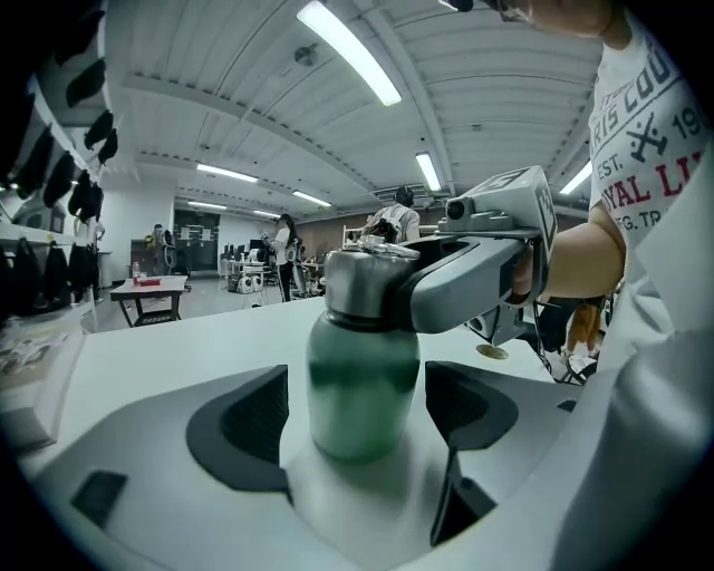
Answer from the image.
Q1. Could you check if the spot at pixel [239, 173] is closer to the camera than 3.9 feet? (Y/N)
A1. N.

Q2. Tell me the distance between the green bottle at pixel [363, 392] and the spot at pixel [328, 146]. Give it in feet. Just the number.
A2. 11.2

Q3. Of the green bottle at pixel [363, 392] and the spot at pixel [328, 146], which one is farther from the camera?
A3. spot at pixel [328, 146]

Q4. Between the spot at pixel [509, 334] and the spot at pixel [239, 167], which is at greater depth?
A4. spot at pixel [239, 167]

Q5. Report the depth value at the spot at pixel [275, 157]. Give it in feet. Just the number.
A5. 8.6

